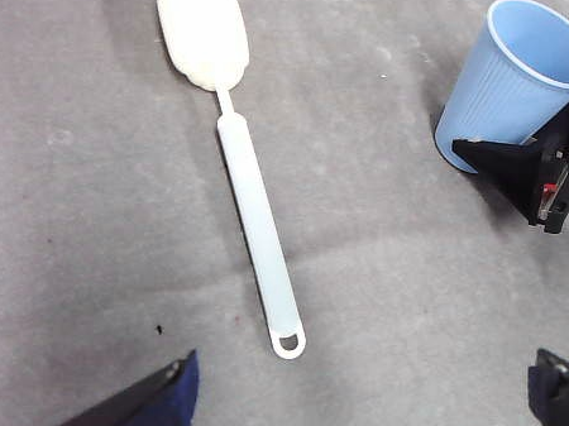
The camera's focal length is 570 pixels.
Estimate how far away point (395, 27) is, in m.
0.514
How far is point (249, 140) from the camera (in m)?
0.376
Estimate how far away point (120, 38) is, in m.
0.408
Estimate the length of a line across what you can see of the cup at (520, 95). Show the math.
Actual size ≈ 7.1 cm
Edges: (462, 69), (558, 112)
Apparent size = √((558 − 462)² + (112 − 69)²) = 105 px
